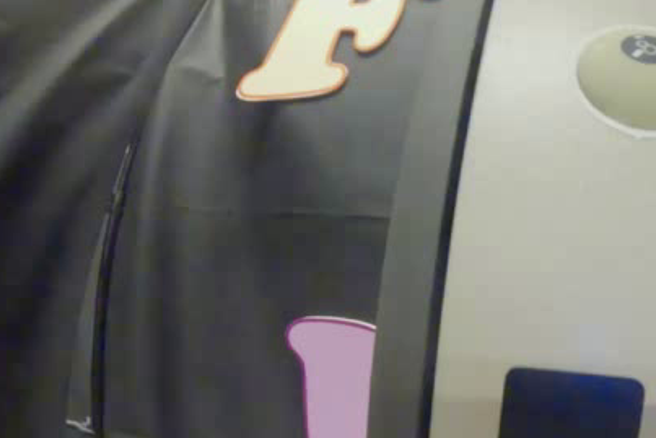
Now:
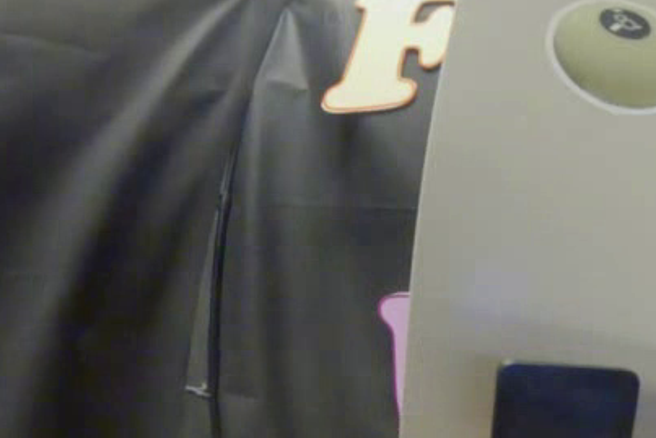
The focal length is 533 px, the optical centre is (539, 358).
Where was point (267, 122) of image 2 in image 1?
[175, 113]
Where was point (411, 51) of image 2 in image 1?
[345, 33]
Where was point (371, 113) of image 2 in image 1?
[292, 101]
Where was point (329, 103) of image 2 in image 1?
[245, 90]
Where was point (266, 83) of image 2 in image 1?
[179, 69]
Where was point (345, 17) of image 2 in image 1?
out of view
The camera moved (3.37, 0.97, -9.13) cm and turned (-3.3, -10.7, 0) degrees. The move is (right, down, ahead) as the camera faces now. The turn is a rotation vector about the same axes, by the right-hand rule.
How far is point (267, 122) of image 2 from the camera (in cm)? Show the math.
Match in image 1: (175, 113)
Lens distortion: too large to triangulate
Depth ≈ 64.2 cm
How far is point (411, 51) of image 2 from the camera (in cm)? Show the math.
Match in image 1: (345, 33)
Lens distortion: too large to triangulate
Depth ≈ 58.9 cm
